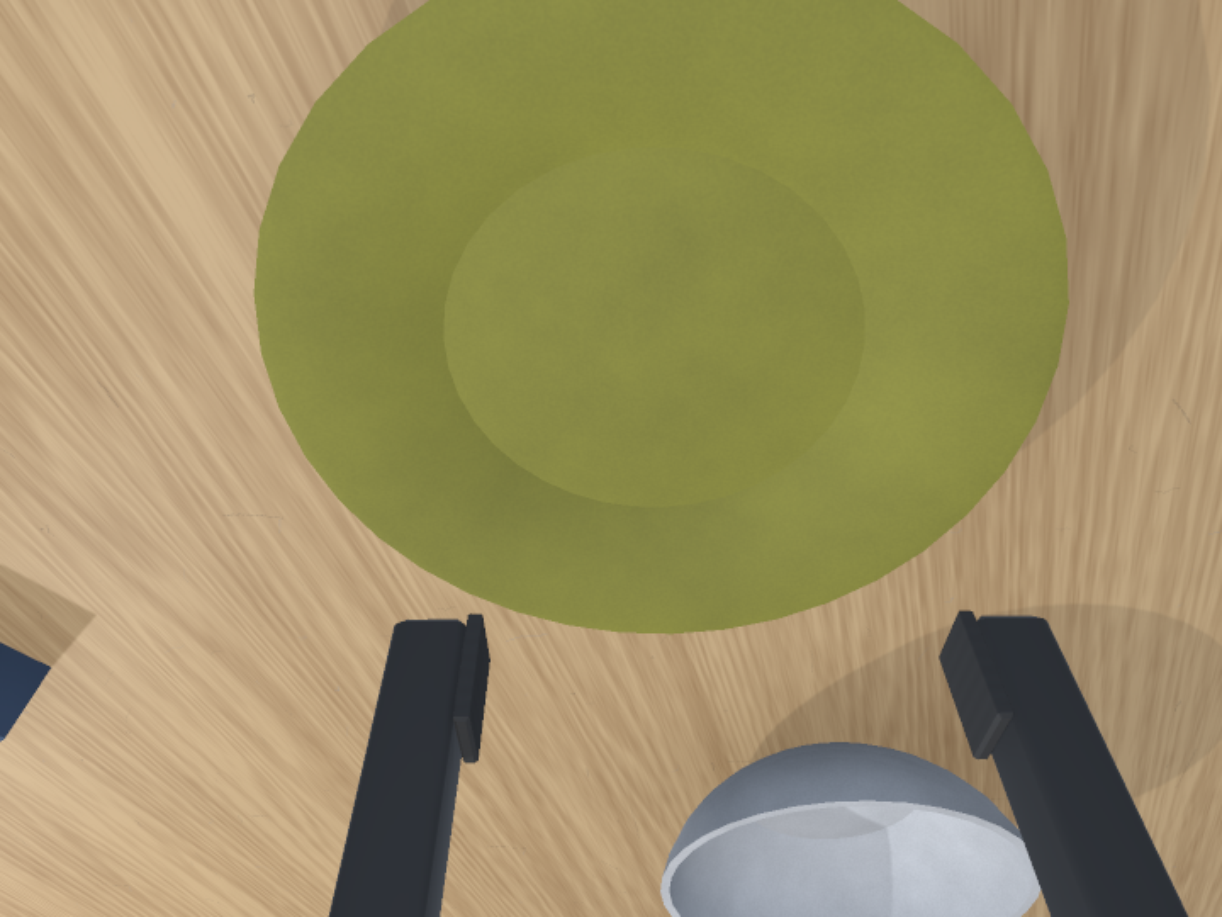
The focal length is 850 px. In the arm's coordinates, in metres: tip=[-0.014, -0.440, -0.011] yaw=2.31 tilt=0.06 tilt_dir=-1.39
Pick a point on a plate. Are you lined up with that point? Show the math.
Plate: pixel (661, 299)
Where the gripper would land: (699, 354)
Gap right in the picture ~ -0.009 m
Gap up in the picture ~ 0.014 m
Picture right, in the arm's axes = (cos(yaw), sin(yaw)) = (cos(2.31), sin(2.31)) = (-0.674, 0.739)
Picture up, in the arm's axes = (-sin(yaw), cos(yaw)) = (-0.739, -0.674)
Move = gap right * picture right + gap up * picture up = -0.009 * (-0.674, 0.739) + 0.014 * (-0.739, -0.674) = (-0.004, -0.016) m
Target = tip + move = (-0.014, -0.440) + (-0.004, -0.016) = (-0.018, -0.456) m
Distance to move = sqrt((-0.004)**2 + (-0.016)**2) = 0.016 m
Lined up (within 0.02 m)? 0.016 < 0.02, so yes
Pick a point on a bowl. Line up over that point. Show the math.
Bowl: pixel (847, 843)
Where the gripper would land: (699, 354)
Gap right in the picture ~ 0.070 m
Gap up in the picture ~ -0.221 m
Picture right, in the arm's axes = (cos(yaw), sin(yaw)) = (cos(2.31), sin(2.31)) = (-0.674, 0.739)
Picture up, in the arm's axes = (-sin(yaw), cos(yaw)) = (-0.739, -0.674)
Move = gap right * picture right + gap up * picture up = 0.070 * (-0.674, 0.739) + (-0.221) * (-0.739, -0.674) = (0.116, 0.201) m
Target = tip + move = (-0.014, -0.440) + (0.116, 0.201) = (0.102, -0.239) m
Distance to move = sqrt(0.116**2 + 0.201**2) = 0.232 m
Lined up before moving (within 0.02 m)? 0.232 >= 0.02, so no
